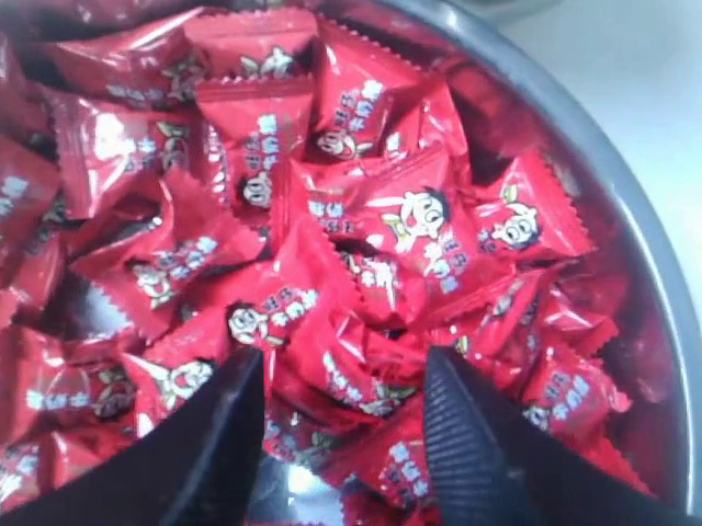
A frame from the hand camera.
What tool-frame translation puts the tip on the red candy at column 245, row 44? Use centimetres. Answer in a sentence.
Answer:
Travel 2.4 centimetres left, 7.0 centimetres up and 3.5 centimetres forward.
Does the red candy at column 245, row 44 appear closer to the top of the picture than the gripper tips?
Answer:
Yes.
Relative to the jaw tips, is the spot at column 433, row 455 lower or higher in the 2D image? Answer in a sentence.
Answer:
In the 2D image, the spot at column 433, row 455 appears lower than the jaw tips.
